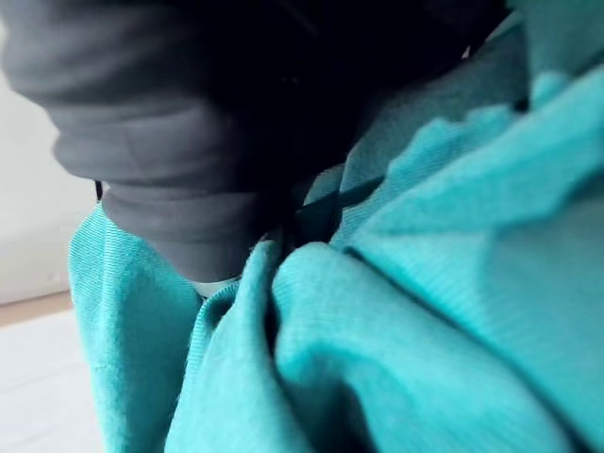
What is the distance between the camera and the point at <442, 73>? A rough figure will do.
Answer:
It's roughly 3 inches from the lens.
How long would a straight line from the point at <442, 73> to the point at <97, 161> be? A rough figure will do.
Answer:
Just about 3 inches.
Please tell me the depth of the point at <118, 180> as seen from the camera. A rough figure will do.
Answer:
Maybe 3 inches.
